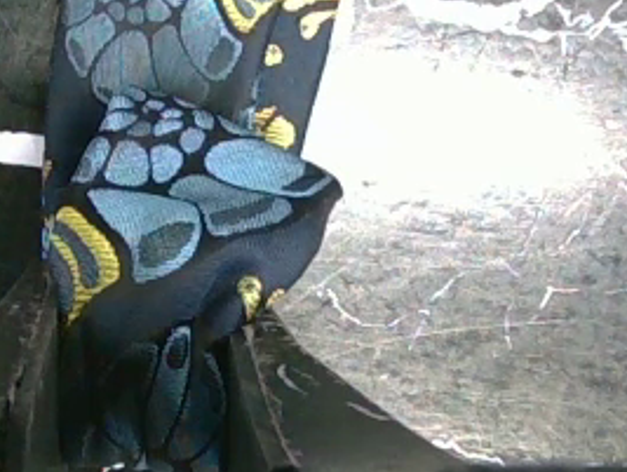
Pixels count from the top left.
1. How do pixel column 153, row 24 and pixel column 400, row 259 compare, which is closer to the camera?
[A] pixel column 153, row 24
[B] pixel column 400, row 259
[A] pixel column 153, row 24
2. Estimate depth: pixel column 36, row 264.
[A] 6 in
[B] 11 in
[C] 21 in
[A] 6 in
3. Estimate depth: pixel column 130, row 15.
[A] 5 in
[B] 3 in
[A] 5 in
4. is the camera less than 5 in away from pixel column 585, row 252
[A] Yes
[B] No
[B] No
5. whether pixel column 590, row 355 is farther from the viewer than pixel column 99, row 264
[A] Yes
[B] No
[A] Yes
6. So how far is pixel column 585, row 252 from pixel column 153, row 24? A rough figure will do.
3 in
